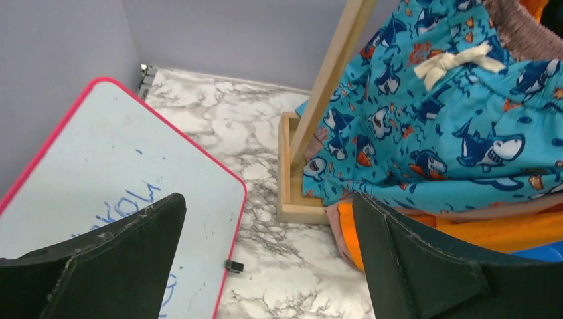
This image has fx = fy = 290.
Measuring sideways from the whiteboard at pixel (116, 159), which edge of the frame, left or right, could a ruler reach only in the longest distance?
Right.
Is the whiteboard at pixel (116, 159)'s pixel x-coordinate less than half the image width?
Yes.
